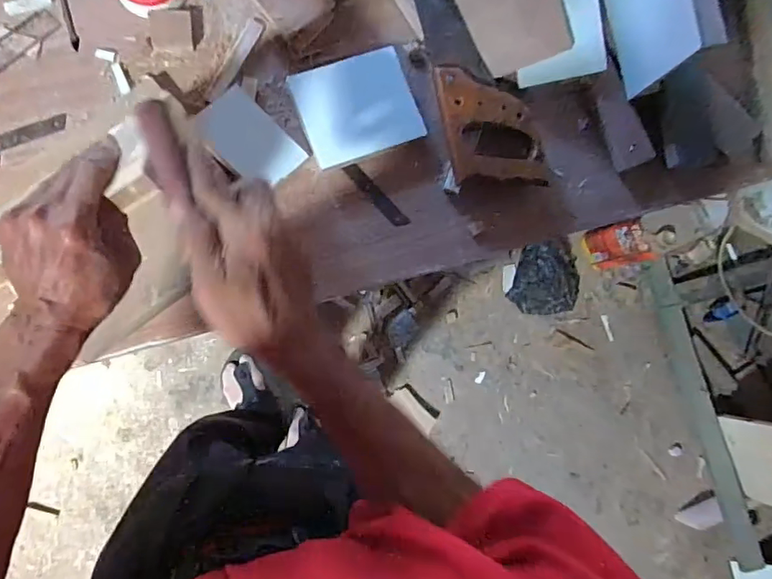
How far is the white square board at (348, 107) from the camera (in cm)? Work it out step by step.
Endpoints: (302, 127), (410, 88)
Real size: about 13.0 cm
Size in the image = sqrt((410 - 302)^2 + (127 - 88)^2) = 115 px
Focal length: about 510 px
Depth = focal length * real size / size in the image = 510 * 13.0 / 115 = 57.7 cm
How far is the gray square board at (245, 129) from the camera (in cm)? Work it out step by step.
Endpoints: (210, 104), (284, 178)
Real size: about 11.3 cm
Size in the image = sqrt((284 - 210)^2 + (178 - 104)^2) = 105 px
Depth = focal length * real size / size in the image = 510 * 11.3 / 105 = 54.9 cm
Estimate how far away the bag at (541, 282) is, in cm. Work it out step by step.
Endpoints: (502, 277), (580, 277)
Real size: about 20.1 cm
Size in the image = 580 - 502 = 78 px
Depth = focal length * real size / size in the image = 510 * 20.1 / 78 = 131.4 cm
